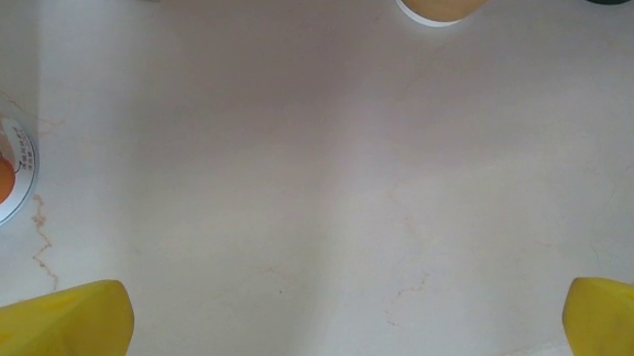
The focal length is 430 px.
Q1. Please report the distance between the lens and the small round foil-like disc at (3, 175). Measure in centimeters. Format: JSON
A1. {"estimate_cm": 22.0}

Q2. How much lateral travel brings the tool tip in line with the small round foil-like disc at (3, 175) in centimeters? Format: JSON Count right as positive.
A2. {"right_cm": -17.5}

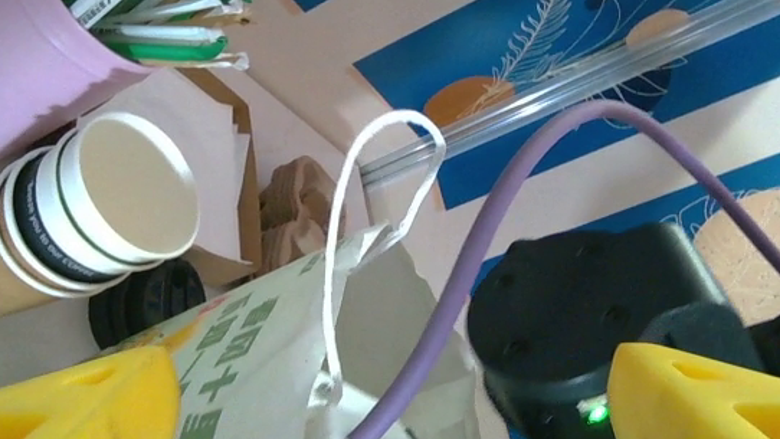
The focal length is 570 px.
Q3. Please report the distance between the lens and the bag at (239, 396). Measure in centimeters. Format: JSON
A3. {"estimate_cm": 21.0}

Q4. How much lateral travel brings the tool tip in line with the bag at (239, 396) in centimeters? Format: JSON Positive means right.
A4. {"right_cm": -5.6}

